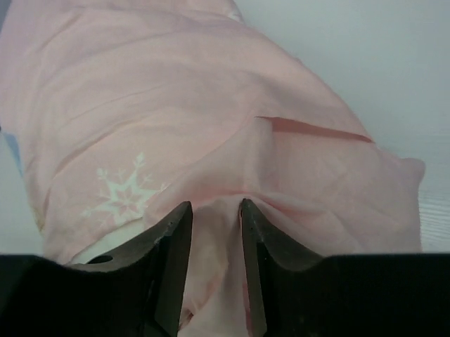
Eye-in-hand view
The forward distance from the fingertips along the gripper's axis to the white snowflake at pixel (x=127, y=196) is 0.03 m.
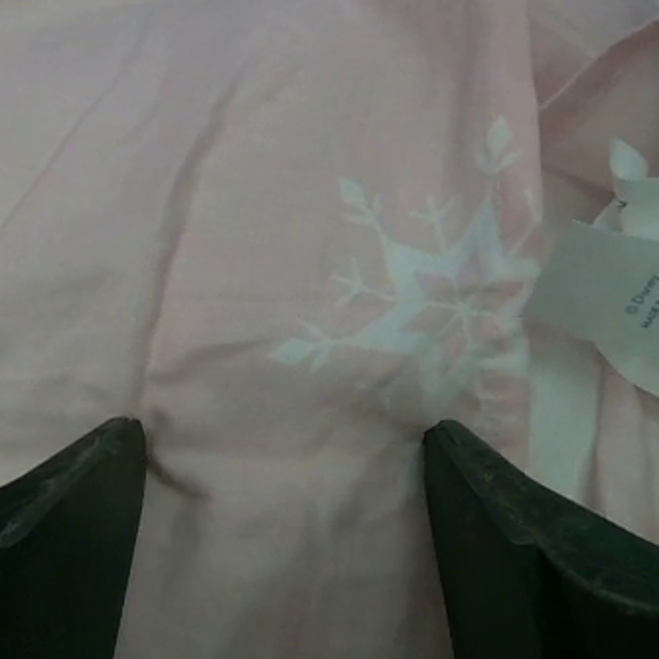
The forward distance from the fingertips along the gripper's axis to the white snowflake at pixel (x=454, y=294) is 0.03 m.
